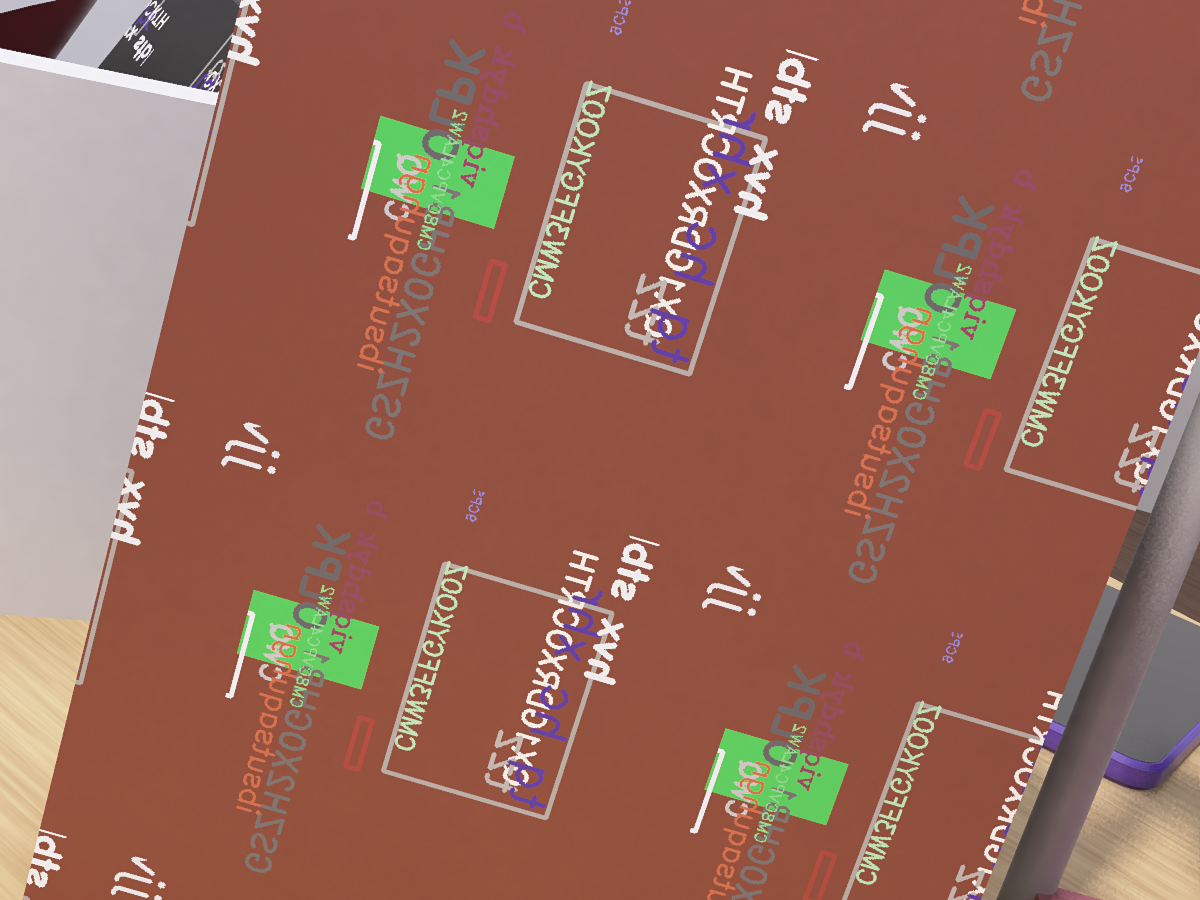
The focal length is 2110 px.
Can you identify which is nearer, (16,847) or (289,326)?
(289,326)

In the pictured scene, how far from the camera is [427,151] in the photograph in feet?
1.037

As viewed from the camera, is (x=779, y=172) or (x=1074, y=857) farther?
(x=1074, y=857)

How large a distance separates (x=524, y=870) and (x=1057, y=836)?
0.141m

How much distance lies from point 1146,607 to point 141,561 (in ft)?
0.670

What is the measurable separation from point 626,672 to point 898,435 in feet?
0.191

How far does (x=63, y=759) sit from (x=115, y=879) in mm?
23

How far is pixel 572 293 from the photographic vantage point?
32.1 cm

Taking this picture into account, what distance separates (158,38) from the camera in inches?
23.30

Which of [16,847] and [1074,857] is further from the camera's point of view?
[1074,857]

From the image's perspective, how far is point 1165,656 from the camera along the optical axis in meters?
0.647

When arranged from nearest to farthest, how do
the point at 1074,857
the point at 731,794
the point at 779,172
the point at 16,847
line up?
the point at 779,172 → the point at 731,794 → the point at 16,847 → the point at 1074,857

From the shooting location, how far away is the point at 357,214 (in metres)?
0.319

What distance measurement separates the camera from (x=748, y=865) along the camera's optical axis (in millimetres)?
348

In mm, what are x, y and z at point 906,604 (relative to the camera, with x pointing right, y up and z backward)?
(49, -24, -334)

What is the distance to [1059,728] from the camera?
1.854 feet

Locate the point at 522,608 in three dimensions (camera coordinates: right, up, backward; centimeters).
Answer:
(-1.2, -2.5, -33.7)

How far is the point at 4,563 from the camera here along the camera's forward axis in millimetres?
457

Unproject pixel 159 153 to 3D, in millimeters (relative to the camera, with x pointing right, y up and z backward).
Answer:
(-91, 61, -435)

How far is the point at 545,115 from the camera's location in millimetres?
314

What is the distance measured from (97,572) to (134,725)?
0.419 ft

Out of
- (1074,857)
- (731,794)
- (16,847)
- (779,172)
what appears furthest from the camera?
(1074,857)

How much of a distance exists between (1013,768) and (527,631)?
0.082m
